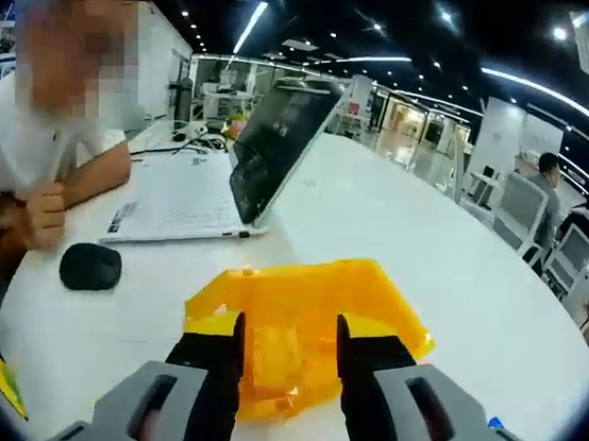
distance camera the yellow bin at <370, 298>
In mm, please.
192 mm
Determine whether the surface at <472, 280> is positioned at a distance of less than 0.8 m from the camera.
yes
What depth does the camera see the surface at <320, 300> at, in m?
0.192 m
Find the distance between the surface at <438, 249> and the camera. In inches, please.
15.8 in
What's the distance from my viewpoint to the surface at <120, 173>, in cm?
35.0 cm
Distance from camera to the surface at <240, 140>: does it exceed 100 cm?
no
